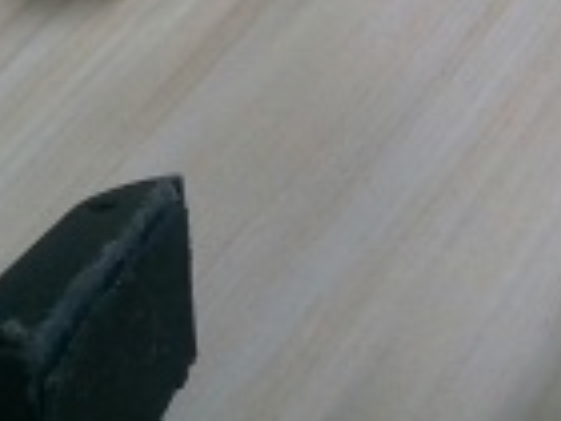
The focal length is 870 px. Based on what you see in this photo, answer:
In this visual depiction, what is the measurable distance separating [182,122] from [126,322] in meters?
0.092

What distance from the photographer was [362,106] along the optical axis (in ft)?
0.545

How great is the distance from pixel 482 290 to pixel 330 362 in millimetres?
29

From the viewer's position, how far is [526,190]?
0.155m

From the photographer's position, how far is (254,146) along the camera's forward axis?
0.164 meters

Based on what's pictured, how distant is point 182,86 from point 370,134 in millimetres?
37

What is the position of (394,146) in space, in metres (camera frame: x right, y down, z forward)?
(0.022, -0.012, 0.162)

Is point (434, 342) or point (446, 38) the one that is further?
point (446, 38)

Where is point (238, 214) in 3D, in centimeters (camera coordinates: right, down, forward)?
(-0.7, 0.1, 15.8)

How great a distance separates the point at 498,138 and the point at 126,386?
10.1 centimetres

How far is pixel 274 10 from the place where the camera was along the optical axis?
7.01 inches

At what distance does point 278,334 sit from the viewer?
5.79 inches

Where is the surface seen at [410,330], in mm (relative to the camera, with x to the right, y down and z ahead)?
(22, 20, 145)

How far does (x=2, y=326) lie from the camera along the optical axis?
0.070 metres

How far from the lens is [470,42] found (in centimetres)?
17.1

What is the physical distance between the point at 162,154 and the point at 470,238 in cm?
5.8

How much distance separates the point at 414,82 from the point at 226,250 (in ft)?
0.162

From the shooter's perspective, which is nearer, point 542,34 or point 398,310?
point 398,310

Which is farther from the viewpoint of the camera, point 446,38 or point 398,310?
point 446,38

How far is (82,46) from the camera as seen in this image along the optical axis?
177mm

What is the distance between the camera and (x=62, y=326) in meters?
0.071
